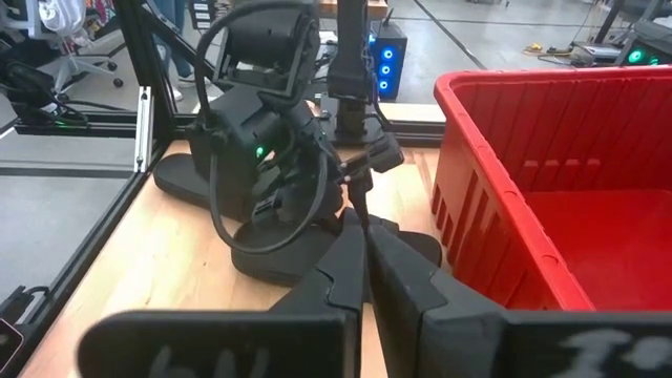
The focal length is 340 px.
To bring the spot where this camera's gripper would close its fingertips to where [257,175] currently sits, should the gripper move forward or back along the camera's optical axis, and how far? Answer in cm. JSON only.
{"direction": "forward", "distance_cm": 18.0}

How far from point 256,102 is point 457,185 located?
25.8 centimetres

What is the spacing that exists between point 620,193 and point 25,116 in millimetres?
1061

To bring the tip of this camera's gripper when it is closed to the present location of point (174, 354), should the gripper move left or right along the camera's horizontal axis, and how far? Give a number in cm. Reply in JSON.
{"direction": "left", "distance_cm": 2.7}

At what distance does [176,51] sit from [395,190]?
43.6cm

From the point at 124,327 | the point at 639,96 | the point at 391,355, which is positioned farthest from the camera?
the point at 639,96

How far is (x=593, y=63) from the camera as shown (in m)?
3.440

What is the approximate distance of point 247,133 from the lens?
269mm

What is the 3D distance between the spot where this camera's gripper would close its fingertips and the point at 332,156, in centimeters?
23.2

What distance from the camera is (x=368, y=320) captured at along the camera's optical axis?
1.305 feet

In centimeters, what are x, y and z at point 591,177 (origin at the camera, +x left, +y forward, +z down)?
(-41.3, 54.3, -1.4)

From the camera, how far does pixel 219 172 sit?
0.954 ft

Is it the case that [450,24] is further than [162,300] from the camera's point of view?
Yes

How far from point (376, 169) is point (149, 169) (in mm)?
435

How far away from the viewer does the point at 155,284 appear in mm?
421

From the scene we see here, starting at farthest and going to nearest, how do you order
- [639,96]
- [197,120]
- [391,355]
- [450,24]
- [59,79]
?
[450,24]
[59,79]
[639,96]
[197,120]
[391,355]

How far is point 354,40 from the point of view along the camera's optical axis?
0.540m

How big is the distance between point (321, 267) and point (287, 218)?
0.982ft

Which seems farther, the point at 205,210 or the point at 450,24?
the point at 450,24

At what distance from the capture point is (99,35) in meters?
3.100

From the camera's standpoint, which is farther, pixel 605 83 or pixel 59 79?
pixel 59 79

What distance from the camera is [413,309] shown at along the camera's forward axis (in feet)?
0.214

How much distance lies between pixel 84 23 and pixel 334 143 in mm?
2854

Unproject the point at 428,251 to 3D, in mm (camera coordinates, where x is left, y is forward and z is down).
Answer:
(-119, 434, 82)

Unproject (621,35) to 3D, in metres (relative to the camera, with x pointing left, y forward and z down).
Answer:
(-3.048, 3.594, -1.617)

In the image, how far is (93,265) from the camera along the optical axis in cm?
43.8

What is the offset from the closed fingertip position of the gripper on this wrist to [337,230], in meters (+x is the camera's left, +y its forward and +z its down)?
(0.008, 0.305, 0.034)
